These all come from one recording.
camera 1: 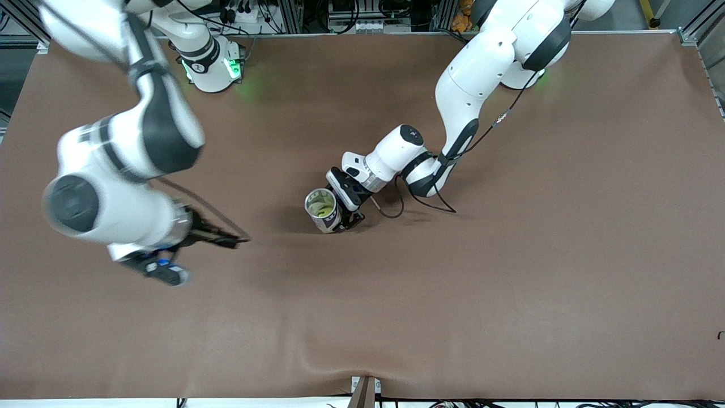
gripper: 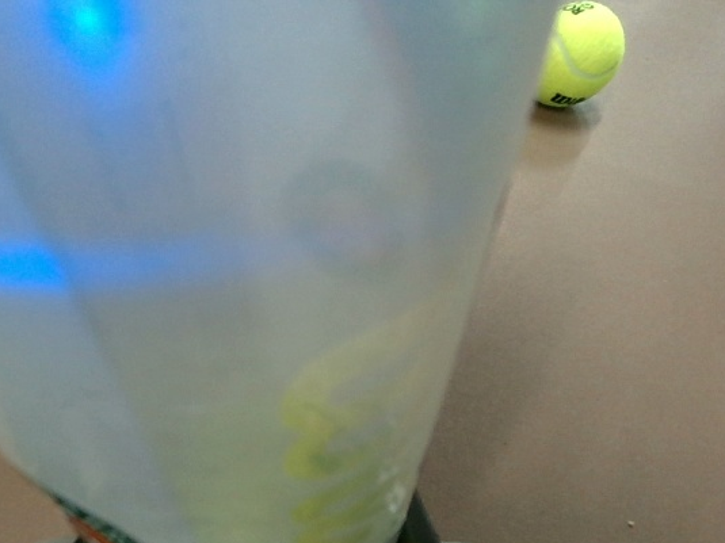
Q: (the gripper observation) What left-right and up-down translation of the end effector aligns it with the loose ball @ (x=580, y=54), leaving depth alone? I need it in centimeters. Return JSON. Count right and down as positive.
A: {"right_cm": 19.8, "down_cm": -23.1}
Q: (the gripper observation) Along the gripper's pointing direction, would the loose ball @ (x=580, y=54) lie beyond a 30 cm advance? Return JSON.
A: {"value": false}
